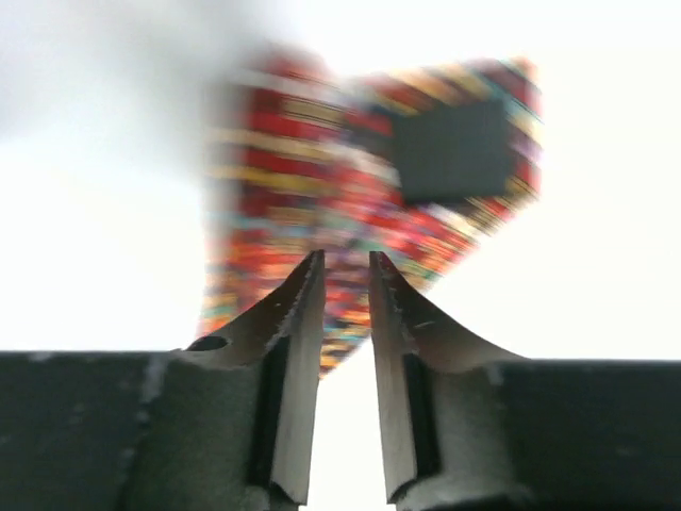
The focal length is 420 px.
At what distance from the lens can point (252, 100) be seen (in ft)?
0.496

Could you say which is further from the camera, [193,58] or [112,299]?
[112,299]

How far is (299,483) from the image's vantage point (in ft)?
0.274

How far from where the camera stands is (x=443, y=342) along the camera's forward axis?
73mm

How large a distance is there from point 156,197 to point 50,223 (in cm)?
4.7

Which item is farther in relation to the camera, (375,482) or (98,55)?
(375,482)

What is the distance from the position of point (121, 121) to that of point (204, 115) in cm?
3.0

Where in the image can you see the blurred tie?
(299, 160)

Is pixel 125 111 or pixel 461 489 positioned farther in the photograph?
pixel 125 111

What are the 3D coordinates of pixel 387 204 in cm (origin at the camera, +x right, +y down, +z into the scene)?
(1.8, -2.3, 17.5)

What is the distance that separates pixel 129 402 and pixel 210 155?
0.141m

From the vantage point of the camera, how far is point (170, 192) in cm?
16.5

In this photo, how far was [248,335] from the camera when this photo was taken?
80 mm

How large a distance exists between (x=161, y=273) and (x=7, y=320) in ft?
0.260

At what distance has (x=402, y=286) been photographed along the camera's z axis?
10.6 centimetres

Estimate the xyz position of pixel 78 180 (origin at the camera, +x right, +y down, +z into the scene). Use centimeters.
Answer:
(-10.4, -3.1, 16.1)

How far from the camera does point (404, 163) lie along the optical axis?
0.166 m

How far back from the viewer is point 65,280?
18.5 centimetres
